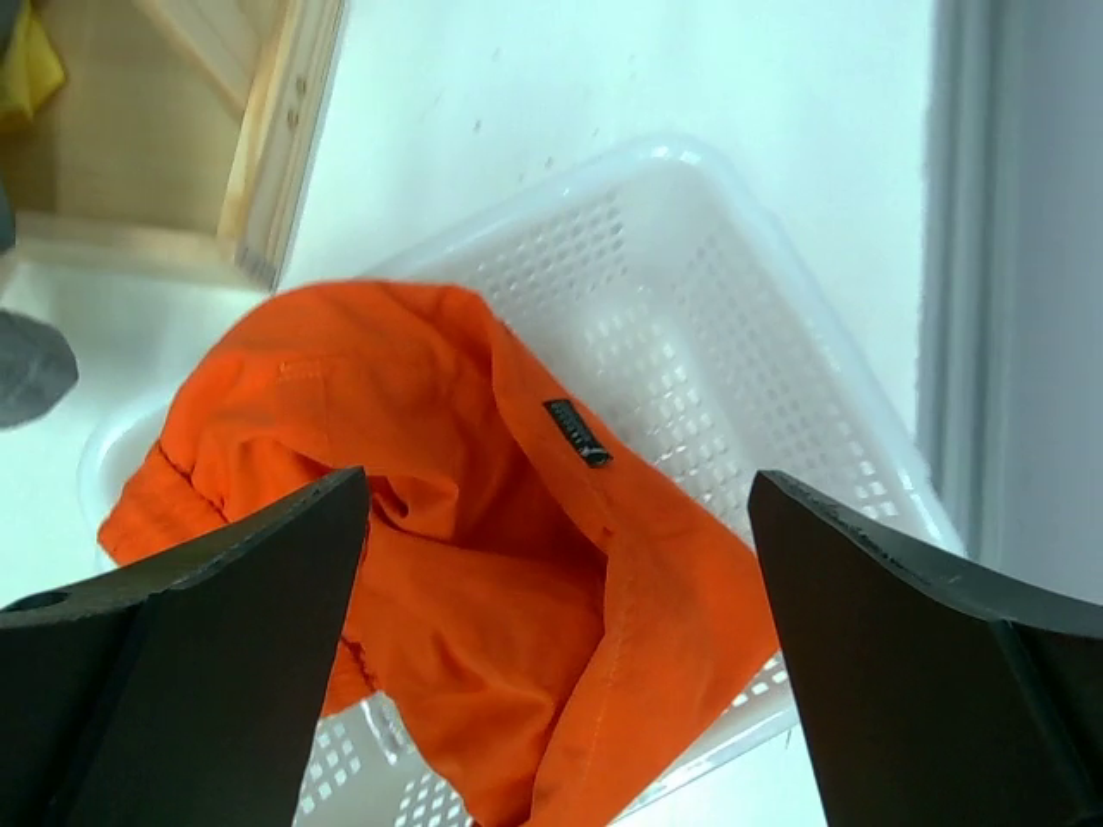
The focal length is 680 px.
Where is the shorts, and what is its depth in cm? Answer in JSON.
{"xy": [466, 586], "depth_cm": 26.9}
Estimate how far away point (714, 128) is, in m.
0.47
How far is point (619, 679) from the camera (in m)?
0.26
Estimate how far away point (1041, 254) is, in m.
0.40
